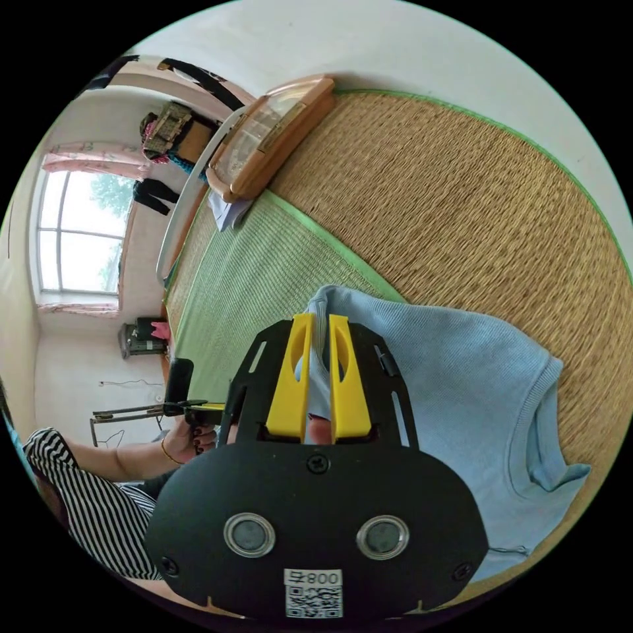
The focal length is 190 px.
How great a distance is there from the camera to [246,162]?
0.780 ft

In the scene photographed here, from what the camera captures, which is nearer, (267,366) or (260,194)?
(267,366)

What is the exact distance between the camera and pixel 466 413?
0.124 metres

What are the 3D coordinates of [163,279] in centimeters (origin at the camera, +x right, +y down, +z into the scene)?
(-69.0, -19.1, 64.6)

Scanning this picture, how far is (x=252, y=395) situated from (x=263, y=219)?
0.317 meters

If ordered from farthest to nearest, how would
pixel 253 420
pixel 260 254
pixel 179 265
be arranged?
pixel 179 265, pixel 260 254, pixel 253 420

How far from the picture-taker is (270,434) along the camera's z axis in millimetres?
59

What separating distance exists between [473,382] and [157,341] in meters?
4.159

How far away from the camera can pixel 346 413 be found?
6.5 cm

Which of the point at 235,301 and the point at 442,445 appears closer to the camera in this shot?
the point at 442,445

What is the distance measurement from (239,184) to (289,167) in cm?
9.4

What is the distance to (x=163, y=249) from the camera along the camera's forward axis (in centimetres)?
57.9

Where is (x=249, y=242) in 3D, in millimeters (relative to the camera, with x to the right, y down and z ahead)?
(-129, -149, 314)

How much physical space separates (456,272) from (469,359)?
77mm

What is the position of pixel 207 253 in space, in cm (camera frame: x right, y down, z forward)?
(-30.0, -18.6, 43.0)

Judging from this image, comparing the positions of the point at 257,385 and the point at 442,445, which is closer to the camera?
the point at 257,385

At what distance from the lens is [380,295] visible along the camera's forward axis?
0.593 ft

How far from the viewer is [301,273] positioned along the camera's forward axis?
0.789ft

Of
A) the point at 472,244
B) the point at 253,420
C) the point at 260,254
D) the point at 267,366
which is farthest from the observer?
the point at 260,254

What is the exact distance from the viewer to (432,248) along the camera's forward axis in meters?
0.149

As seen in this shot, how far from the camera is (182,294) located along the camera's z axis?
54.6 cm

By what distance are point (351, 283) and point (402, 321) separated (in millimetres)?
72

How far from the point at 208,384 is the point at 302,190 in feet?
1.542
